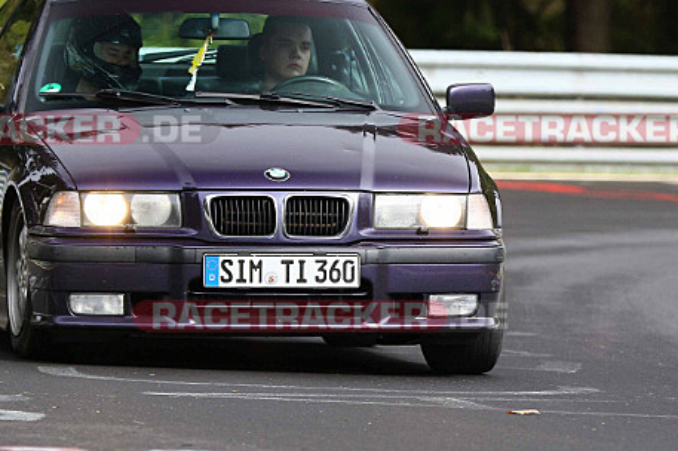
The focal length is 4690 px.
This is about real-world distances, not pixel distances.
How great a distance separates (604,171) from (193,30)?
26640 millimetres

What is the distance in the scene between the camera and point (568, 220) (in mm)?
36540

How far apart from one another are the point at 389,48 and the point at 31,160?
2859 mm

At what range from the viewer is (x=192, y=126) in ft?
60.9

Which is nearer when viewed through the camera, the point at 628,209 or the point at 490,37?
the point at 628,209

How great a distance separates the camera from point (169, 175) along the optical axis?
17638mm

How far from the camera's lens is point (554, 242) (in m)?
32.9

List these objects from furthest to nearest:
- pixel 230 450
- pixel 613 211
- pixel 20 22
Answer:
pixel 613 211, pixel 20 22, pixel 230 450

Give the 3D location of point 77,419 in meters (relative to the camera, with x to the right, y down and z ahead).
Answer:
(-0.84, 0.62, 15.10)

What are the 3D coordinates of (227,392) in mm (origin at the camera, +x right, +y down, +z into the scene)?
(-401, 602, 16914)

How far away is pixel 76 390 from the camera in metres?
16.6

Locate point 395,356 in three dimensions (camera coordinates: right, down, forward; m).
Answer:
(0.25, 0.58, 20.68)

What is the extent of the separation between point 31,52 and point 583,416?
452cm

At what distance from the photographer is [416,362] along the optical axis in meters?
20.2

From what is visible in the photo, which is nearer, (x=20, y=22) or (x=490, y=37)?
(x=20, y=22)

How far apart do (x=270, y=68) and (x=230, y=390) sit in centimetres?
320

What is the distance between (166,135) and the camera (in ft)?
60.3

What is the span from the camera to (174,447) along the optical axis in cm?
1402

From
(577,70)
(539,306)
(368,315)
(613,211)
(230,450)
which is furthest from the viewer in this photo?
(577,70)

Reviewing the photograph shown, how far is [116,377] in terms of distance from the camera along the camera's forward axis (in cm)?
1761

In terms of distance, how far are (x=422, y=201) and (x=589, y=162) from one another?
28.6 metres

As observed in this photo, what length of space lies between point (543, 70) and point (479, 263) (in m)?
27.9

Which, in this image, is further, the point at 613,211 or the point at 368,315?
the point at 613,211
